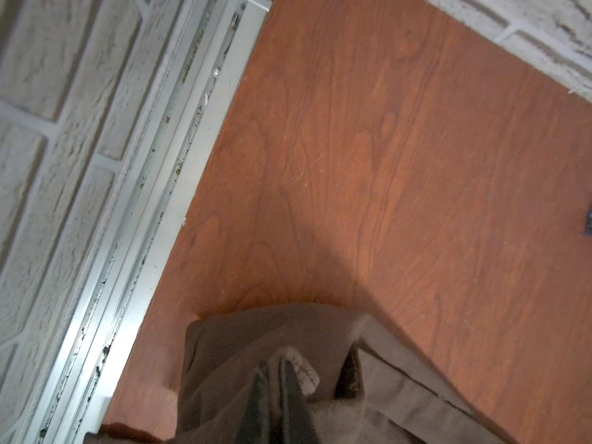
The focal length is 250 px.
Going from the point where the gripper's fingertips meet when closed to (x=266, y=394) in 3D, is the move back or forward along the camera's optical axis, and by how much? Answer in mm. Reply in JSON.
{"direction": "back", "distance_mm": 21}

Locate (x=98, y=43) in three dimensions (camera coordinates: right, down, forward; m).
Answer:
(-0.135, -0.114, 0.162)

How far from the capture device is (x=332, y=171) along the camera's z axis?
0.251m

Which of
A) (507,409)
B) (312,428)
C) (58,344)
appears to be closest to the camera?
(312,428)

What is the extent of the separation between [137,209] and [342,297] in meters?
0.226

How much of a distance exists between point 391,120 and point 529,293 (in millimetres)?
235

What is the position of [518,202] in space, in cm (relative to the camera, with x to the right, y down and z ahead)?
(23.7, -1.9, 28.7)

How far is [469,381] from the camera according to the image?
0.281 meters

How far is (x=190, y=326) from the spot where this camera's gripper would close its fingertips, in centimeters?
16.3

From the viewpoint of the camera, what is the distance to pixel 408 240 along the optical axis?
26.6cm

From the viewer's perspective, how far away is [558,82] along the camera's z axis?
0.291 metres

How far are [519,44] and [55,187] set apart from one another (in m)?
0.433

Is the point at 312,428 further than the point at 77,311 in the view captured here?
No

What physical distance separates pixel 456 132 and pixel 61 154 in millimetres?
352

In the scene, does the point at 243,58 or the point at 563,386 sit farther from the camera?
the point at 563,386

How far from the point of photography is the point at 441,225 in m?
0.272

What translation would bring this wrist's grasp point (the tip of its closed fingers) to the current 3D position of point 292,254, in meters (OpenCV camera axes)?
(0.002, -0.022, 0.152)

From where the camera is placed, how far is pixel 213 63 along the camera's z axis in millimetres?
249

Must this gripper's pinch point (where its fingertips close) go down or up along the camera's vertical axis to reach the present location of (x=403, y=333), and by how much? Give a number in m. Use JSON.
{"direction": "down", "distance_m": 0.057}

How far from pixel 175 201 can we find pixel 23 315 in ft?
0.482

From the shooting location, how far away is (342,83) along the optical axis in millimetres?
252

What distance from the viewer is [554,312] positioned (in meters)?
0.297

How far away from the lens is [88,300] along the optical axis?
24.1cm

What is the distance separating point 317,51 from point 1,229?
0.281 metres

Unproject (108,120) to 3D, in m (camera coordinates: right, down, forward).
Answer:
(-0.161, -0.082, 0.202)

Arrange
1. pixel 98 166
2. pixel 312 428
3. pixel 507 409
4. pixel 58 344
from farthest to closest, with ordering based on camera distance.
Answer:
pixel 507 409 > pixel 58 344 > pixel 98 166 > pixel 312 428

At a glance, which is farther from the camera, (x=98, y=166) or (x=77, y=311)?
(x=77, y=311)
